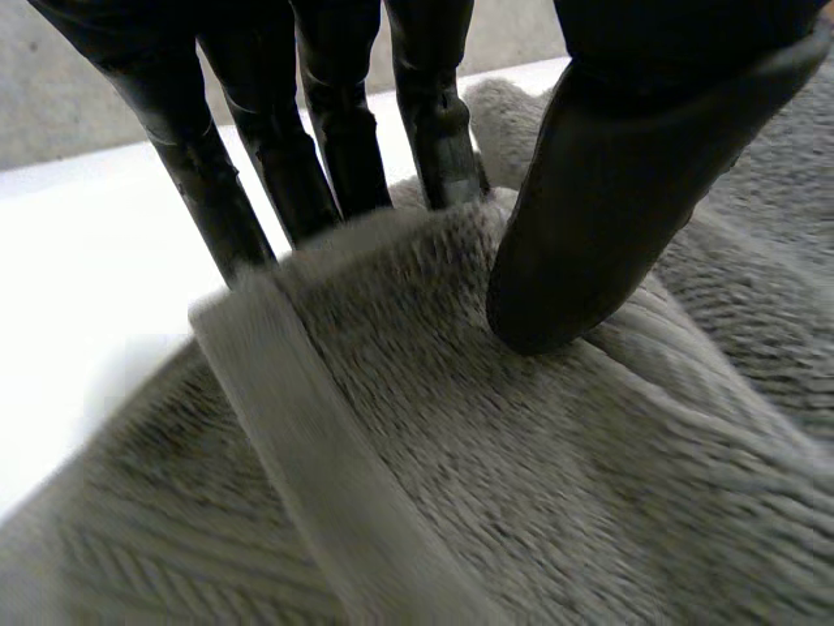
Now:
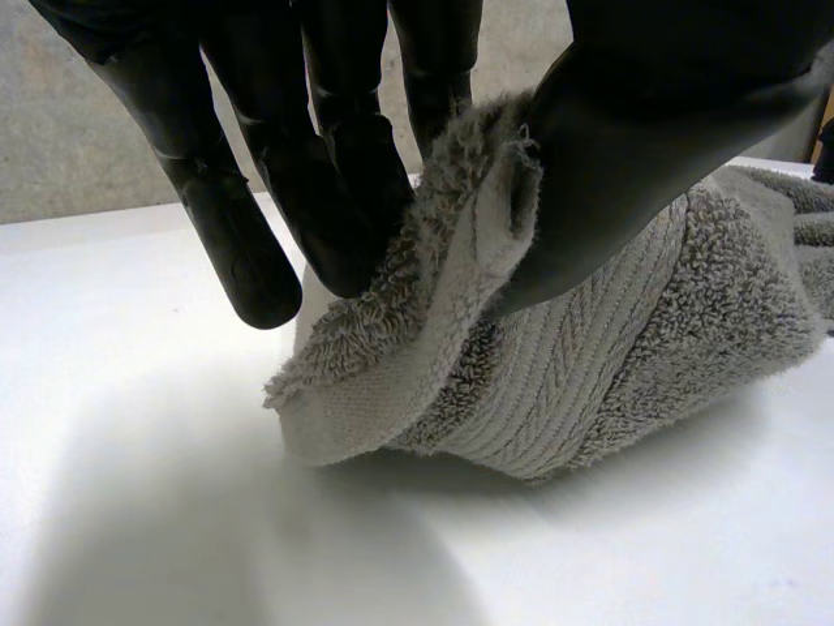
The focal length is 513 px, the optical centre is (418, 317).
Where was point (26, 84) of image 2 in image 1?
out of view
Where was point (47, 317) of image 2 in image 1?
out of view
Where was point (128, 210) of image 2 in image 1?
[20, 169]
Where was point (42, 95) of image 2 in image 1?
out of view
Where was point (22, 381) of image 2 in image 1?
out of view
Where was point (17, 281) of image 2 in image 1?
out of view
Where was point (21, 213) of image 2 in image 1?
out of view
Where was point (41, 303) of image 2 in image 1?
out of view
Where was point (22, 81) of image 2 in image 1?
out of view
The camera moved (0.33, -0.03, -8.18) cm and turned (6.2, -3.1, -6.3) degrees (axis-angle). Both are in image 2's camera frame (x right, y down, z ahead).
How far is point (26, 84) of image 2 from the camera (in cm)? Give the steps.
In image 1: out of view, so can't triangulate
Depth ≈ 53.2 cm
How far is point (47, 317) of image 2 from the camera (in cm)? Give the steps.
In image 1: out of view, so can't triangulate
Depth ≈ 33.0 cm
